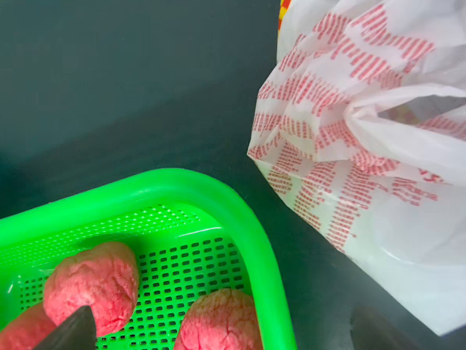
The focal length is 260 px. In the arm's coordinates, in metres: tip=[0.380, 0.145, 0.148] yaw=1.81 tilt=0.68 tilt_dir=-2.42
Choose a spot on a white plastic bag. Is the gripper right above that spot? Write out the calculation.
White plastic bag: at (447, 200)
Spot straight below the gripper: (269, 261)
Error right in the image ≈ 0.101 m
Error up in the image ≈ 0.044 m
Image right, in the arm's axes = (cos(yaw), sin(yaw)) = (cos(1.81), sin(1.81)) = (-0.237, 0.972)
Image up, in the arm's axes = (-sin(yaw), cos(yaw)) = (-0.972, -0.237)
Move = error right * image right + error up * image up = 0.101 * (-0.237, 0.972) + 0.044 * (-0.972, -0.237) = (-0.067, 0.088) m
New position = tip + move = (0.380, 0.145) + (-0.067, 0.088) = (0.313, 0.233) m
Length of the move = sqrt((-0.067)^2 + 0.088^2) = 0.111 m
Lined up (within 0.02 m)? 0.111 >= 0.02, so no
